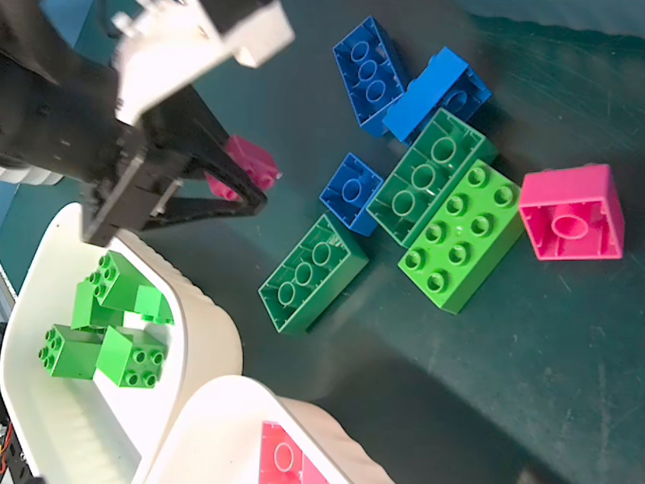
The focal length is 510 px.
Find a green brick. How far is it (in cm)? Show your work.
Location: (474, 229)
Opposite edges: (424, 291), (510, 181)
Span in pixels = sqrt((510 - 424)^2 + (291 - 181)^2) = 140 px
Physical span ≈ 6.1 cm
Depth = focal length * physical span / span in pixels = 510 * 6.1 / 140 = 22.2 cm
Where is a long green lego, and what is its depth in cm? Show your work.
Location: (325, 261)
Opposite edges: (272, 320), (347, 235)
Span in pixels = sqrt((347 - 272)^2 + (320 - 235)^2) = 113 px
Physical span ≈ 6.8 cm
Depth = focal length * physical span / span in pixels = 510 * 6.8 / 113 = 30.7 cm
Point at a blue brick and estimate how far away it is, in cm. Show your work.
Location: (356, 181)
Opposite edges: (341, 222), (373, 171)
Span in pixels = sqrt((373 - 341)^2 + (222 - 171)^2) = 60 px
Physical span ≈ 3.3 cm
Depth = focal length * physical span / span in pixels = 510 * 3.3 / 60 = 28.1 cm
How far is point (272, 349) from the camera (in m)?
0.328
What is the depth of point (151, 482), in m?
0.278
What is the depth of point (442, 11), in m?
0.308
